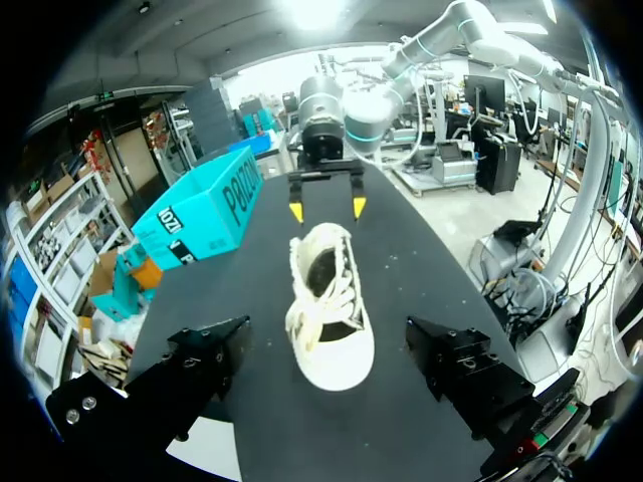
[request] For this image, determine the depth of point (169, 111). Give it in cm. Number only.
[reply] 234
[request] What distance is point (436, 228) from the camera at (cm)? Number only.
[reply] 145
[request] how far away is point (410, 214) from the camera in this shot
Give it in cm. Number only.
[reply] 43
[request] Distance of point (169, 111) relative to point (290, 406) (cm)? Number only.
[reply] 429
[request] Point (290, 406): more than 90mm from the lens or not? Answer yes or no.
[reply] yes
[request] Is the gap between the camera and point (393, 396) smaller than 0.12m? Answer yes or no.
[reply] no
